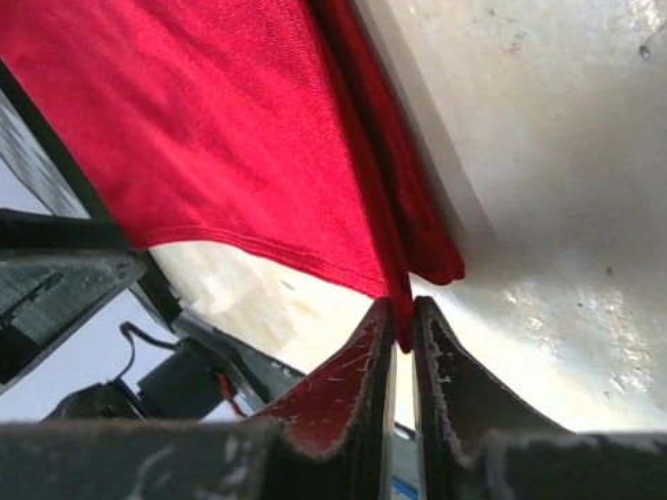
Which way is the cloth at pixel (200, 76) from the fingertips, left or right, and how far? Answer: It's 6.0 cm to the left.
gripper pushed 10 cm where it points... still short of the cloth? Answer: nope
